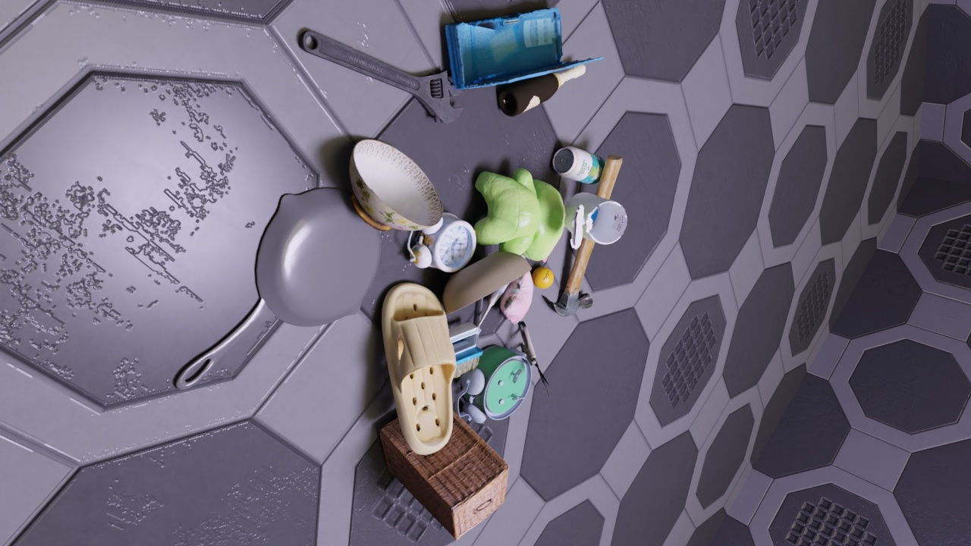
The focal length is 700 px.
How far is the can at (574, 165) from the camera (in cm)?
123.9
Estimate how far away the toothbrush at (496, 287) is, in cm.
120.1
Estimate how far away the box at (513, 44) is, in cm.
100.6
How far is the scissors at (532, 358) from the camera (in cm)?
125.2
